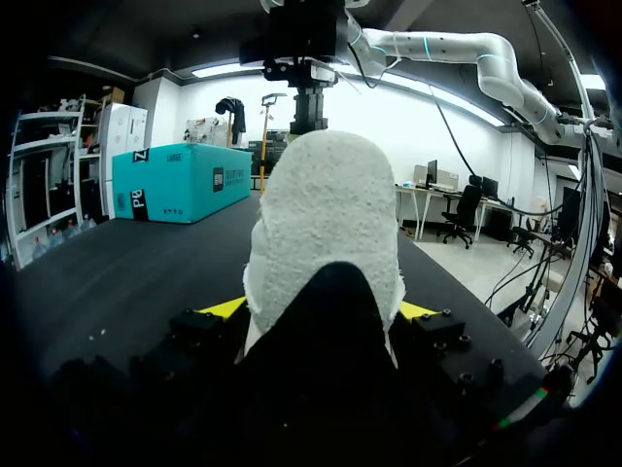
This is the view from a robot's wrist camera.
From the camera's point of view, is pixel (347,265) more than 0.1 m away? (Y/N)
N
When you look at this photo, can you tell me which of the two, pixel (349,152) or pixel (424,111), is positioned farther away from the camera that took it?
pixel (424,111)
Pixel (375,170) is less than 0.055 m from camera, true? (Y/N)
N
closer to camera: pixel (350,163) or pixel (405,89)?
pixel (350,163)
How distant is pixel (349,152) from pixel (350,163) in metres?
0.005
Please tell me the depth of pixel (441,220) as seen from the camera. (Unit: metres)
3.195
